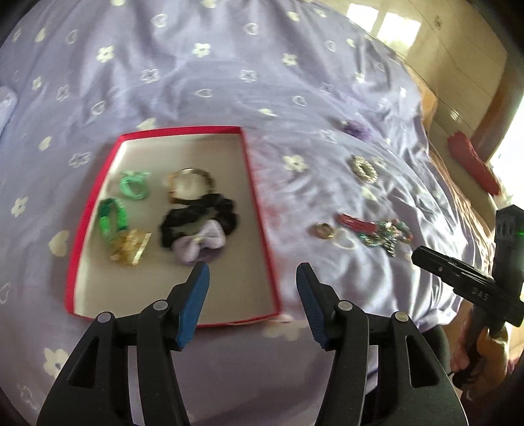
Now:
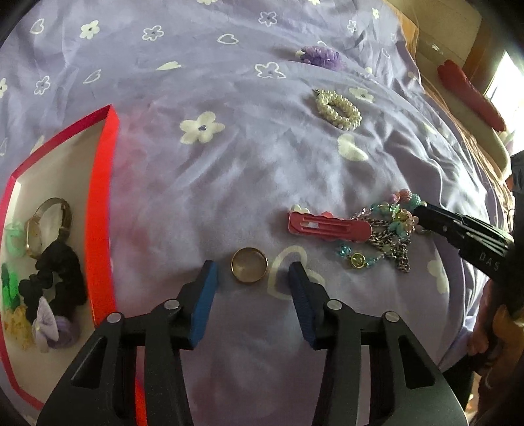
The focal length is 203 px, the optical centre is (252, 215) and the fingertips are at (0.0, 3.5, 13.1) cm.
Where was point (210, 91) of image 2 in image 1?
[297, 141]
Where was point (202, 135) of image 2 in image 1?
[297, 168]
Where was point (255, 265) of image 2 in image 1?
[327, 231]
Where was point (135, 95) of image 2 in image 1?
[248, 125]
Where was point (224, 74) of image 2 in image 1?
[303, 131]
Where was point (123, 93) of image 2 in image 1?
[236, 118]
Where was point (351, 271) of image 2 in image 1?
[366, 246]
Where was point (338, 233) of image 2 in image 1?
[361, 227]
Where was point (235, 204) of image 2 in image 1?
[316, 205]
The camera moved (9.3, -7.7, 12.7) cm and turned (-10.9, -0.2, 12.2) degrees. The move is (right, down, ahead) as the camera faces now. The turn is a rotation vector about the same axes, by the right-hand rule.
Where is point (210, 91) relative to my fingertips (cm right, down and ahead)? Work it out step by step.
In image 1: (297, 141)
Lens distortion: too large to triangulate
Depth ≈ 18.9 cm
Right of the camera ≈ -4.6 cm
Down from the camera ≈ -13.6 cm
From the fingertips = (right, down, depth) − fingertips = (-4.6, -13.6, 18.9) − (0.0, 3.5, 13.1) = (-4.6, -17.1, 5.8) cm
Between the fingers? no
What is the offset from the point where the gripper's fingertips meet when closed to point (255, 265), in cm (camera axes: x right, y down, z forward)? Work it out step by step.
In image 1: (327, 231)
Lens distortion: small
Corrected for the turn = (327, 231) rotated by (10.9, 0.2, -12.2) degrees = (326, 176)
Parallax in y = 176 − 265 = -89 px
Pixels from centre = 176 − 215 = -39 px
Depth = (focal length × move down − pixels from centre × move ahead) ÷ parallax = (203 × (-7.7) − (-39) × 12.7) ÷ (-89) = (-1563.1 − (-495.3)) ÷ (-89) = -1067.8 ÷ (-89) = 12.0 cm
Right of the camera = (x − centre x) × depth ÷ focal length = (255 − 252) × 12.0 ÷ 203 = 0.2 cm
Down from the camera = (y − centre y) × depth ÷ focal length = (265 − 215) × 12.0 ÷ 203 = 3.0 cm
From the fingertips = (right, down, depth) − fingertips = (0.2, 3.0, 12.0) − (0.0, 3.5, 13.1) = (0.2, -0.5, -1.1) cm
Between the fingers? yes
